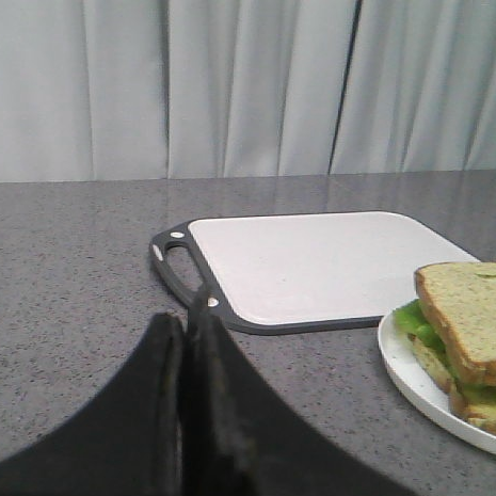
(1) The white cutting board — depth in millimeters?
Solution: 537mm
